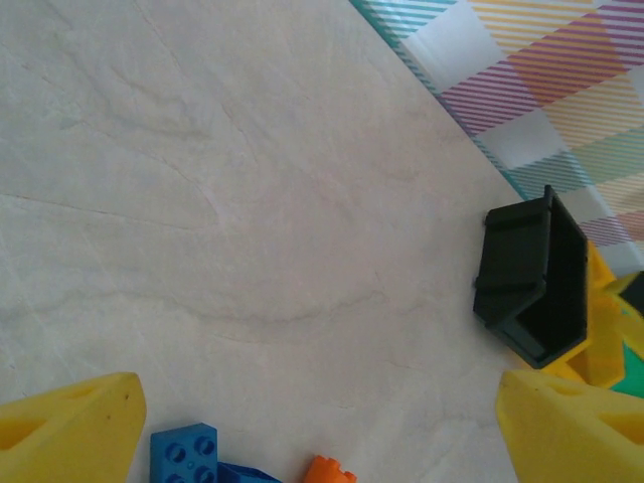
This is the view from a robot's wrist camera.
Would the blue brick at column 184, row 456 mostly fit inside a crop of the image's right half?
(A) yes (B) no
(B) no
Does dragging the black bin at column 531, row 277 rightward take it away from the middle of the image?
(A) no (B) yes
(B) yes
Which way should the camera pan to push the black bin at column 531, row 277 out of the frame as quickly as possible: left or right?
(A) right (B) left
(B) left
